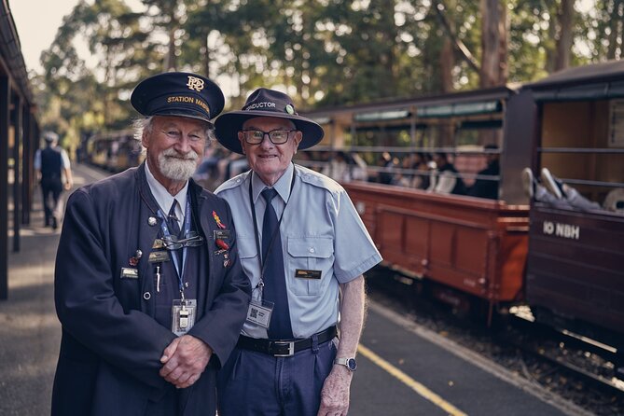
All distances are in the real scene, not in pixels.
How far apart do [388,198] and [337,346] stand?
748 centimetres

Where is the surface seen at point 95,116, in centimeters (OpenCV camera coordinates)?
(-2304, -978, 7319)

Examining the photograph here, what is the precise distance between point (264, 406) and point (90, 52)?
6314cm

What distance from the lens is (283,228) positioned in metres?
2.93

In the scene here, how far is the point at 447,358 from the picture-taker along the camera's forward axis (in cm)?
709

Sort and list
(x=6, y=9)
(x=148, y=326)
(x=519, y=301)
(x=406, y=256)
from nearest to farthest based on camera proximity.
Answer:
(x=148, y=326) → (x=6, y=9) → (x=519, y=301) → (x=406, y=256)

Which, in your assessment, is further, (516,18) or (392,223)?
(516,18)

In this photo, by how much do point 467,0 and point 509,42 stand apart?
3.40m

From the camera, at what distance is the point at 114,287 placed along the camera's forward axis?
2434 millimetres

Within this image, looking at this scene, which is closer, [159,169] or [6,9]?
[159,169]

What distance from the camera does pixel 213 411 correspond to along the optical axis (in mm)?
2693

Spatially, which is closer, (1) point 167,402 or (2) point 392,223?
(1) point 167,402

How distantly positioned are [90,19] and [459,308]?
185 feet

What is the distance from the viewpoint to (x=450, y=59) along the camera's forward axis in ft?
76.3

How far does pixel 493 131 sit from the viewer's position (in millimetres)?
14742

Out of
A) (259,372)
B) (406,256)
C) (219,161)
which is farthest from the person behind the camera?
(219,161)

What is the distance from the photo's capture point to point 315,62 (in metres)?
23.2

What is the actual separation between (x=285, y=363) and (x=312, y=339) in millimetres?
148

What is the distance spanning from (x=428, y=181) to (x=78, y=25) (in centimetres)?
5995

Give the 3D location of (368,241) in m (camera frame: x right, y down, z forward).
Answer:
(0.25, 0.14, 2.97)

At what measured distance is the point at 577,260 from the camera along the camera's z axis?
253 inches

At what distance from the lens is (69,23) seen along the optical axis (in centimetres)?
6500

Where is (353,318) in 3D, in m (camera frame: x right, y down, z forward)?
(0.18, 0.47, 2.91)
